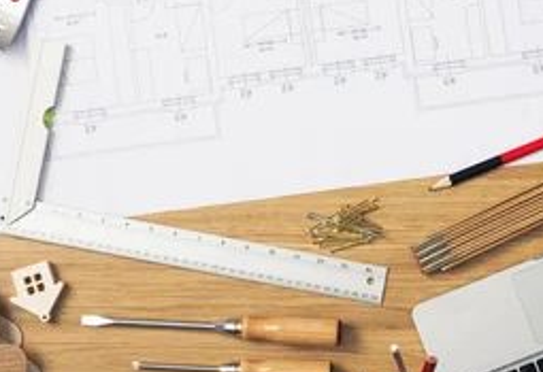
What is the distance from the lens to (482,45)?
4.31 ft

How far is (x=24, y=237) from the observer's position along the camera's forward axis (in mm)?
1304

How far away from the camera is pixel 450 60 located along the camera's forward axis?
1.31 meters

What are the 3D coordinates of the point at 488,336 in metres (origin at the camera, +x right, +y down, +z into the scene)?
(0.26, 0.18, 1.25)

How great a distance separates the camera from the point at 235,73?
1323 mm

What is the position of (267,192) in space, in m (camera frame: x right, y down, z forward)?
(0.00, 0.01, 1.30)

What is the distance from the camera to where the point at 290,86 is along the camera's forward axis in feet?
4.33

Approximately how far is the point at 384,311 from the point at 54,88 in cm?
49

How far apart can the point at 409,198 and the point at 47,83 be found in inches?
18.4

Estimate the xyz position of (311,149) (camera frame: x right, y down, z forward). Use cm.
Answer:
(5, -4, 131)

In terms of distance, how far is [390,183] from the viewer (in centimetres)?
130

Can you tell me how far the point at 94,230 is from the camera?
130cm

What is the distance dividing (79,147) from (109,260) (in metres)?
0.14

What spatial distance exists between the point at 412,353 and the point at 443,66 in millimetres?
354

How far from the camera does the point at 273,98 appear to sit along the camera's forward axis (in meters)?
1.32

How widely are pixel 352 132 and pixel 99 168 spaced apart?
31cm

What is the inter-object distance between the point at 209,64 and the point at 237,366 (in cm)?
37

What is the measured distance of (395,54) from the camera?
132 centimetres
